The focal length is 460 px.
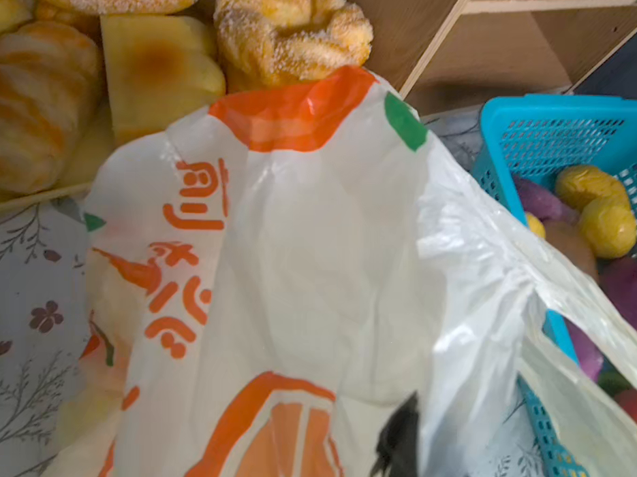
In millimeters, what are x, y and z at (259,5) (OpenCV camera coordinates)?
(-44, -170, 358)

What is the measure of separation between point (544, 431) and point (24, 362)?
363 millimetres

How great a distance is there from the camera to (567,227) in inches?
16.01

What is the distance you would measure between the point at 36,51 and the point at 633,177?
0.55 meters

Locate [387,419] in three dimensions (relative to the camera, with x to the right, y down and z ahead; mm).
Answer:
(15, 35, 99)

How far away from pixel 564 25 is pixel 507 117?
0.27 meters

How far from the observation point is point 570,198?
446mm

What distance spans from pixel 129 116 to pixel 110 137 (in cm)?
4.4

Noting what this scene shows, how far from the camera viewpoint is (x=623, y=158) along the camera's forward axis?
461mm

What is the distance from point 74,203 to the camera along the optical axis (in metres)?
0.36

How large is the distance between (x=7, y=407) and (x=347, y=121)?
0.28 m

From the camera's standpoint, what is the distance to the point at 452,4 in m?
0.29

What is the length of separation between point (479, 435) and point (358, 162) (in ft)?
0.23

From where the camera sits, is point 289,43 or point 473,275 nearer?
point 473,275

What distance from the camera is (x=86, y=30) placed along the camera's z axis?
0.37 m

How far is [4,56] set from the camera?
33.3cm

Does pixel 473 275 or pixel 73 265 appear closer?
pixel 473 275

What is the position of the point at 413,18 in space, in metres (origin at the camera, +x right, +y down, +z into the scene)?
(0.072, -0.158, 0.329)

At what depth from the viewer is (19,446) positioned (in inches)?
12.25

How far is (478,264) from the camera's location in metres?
0.10
